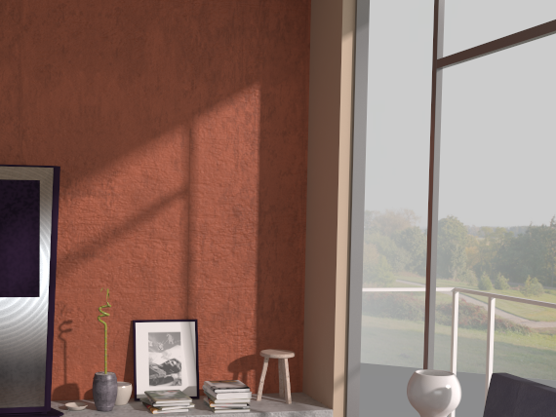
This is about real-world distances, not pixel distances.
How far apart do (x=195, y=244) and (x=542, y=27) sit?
9.47 feet

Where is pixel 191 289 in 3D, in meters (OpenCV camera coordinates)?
(-0.61, 0.57, 6.04)

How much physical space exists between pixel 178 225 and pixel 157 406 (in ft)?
4.22

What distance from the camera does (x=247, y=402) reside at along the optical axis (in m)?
5.88

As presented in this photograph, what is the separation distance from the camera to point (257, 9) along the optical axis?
6.20m

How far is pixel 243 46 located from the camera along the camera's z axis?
6.17 m

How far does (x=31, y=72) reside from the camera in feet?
18.7

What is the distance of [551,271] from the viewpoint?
21518mm

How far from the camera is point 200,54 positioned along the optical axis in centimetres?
607

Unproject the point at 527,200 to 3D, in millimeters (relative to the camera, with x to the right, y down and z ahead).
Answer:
(6018, -178, 21760)

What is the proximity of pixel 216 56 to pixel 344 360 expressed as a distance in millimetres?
2271

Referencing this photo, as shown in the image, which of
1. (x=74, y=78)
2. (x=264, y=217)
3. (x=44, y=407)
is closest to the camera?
(x=44, y=407)

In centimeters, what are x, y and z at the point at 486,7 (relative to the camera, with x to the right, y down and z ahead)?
(507, -492, 2218)

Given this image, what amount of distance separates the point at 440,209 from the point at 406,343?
11.7 feet

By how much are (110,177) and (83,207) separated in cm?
27

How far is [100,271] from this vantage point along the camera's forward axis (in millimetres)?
5837

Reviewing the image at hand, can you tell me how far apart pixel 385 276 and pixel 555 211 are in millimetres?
4403

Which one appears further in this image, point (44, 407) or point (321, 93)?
point (321, 93)

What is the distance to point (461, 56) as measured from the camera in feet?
15.2

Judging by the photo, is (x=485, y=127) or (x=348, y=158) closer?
(x=348, y=158)

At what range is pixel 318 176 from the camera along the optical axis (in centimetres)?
611

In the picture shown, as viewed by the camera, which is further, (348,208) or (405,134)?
(405,134)

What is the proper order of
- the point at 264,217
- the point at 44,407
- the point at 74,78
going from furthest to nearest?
the point at 264,217 > the point at 74,78 > the point at 44,407
